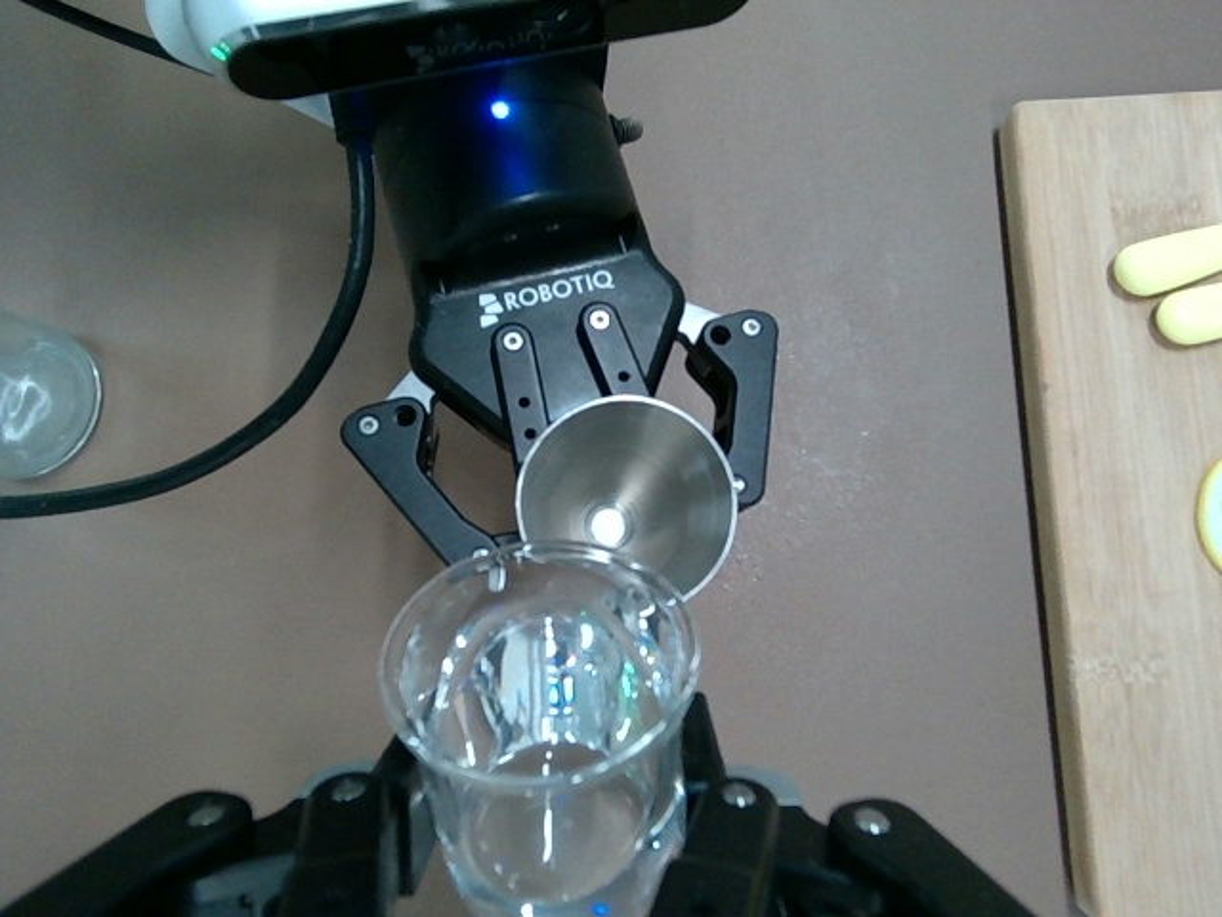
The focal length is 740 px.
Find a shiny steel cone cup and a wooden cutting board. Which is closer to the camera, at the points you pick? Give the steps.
Shiny steel cone cup: at (625, 476), depth ≈ 18.4 cm
Wooden cutting board: at (1104, 172), depth ≈ 30.4 cm
Compare the depths: 18.4 < 30.4
Closer: shiny steel cone cup
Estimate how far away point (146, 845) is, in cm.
10.2
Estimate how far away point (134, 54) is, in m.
0.36
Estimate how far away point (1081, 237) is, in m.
0.30
